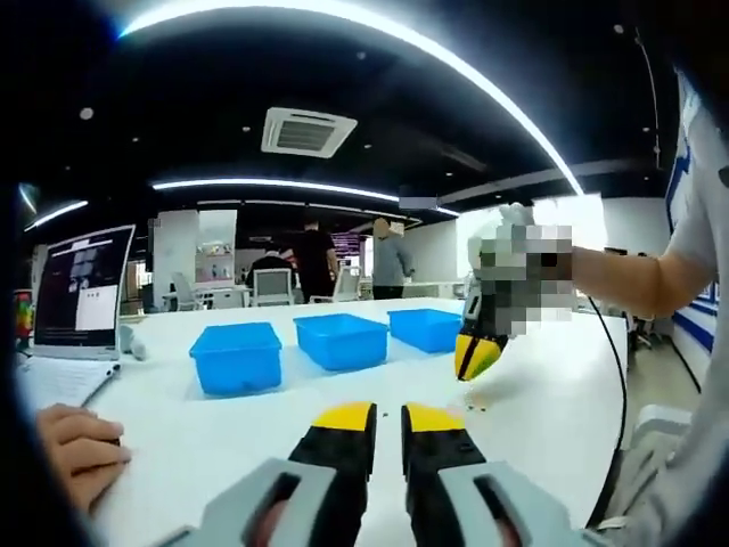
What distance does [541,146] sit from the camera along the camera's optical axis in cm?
204.1

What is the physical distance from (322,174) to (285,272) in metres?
1.861

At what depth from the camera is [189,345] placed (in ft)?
1.244

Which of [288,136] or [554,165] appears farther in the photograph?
[554,165]

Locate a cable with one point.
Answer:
[623, 388]

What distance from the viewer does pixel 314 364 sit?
355mm

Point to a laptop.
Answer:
(80, 303)

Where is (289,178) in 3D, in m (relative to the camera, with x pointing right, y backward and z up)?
(-1.462, -3.331, 1.898)

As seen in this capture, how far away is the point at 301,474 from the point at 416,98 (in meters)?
2.634

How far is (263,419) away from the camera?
190 mm

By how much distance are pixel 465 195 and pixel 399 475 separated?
4.859 m

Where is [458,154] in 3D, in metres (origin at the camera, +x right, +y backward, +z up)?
(1.106, -2.864, 2.023)

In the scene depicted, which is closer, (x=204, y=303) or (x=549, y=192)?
(x=204, y=303)

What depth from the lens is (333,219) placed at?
4875 millimetres

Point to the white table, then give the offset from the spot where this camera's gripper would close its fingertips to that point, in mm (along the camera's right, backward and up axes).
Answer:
[228, 433], offset (-134, -32, -72)

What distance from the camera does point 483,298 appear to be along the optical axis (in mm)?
265

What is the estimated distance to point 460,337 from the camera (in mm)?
259

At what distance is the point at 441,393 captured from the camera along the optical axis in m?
0.257

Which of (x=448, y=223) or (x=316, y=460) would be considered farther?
(x=448, y=223)

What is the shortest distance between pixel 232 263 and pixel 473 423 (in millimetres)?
4060
